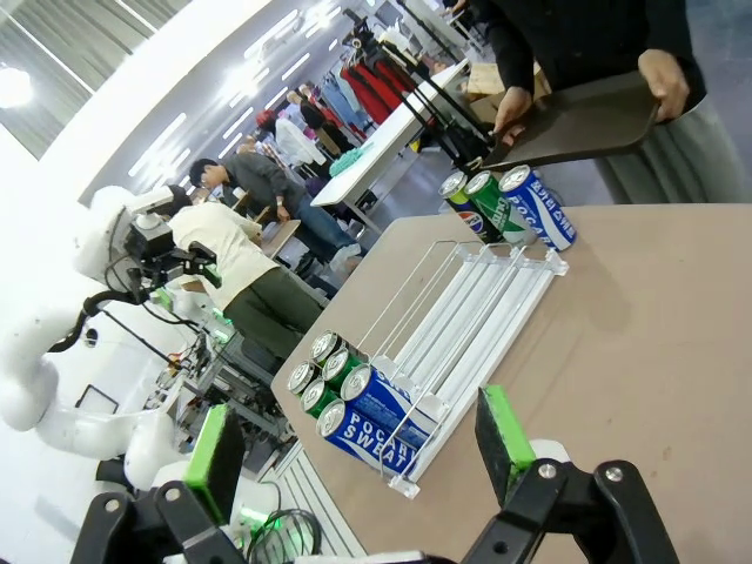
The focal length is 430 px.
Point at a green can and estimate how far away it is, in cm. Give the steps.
Location: (317, 396)
Edge pixels: (305, 410), (327, 387)
Size in pixels = sqrt((327 - 305)**2 + (410 - 387)**2) = 32 px
Real size ~ 4.3 cm
Distance from the camera = focal length * real size / size in pixels = 430 * 4.3 / 32 = 57.8 cm
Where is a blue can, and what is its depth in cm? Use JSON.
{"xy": [523, 188], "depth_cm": 53.5}
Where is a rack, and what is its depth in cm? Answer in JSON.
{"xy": [471, 294], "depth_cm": 67.6}
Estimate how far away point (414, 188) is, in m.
3.980
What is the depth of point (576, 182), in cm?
214.7
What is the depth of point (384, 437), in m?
0.496
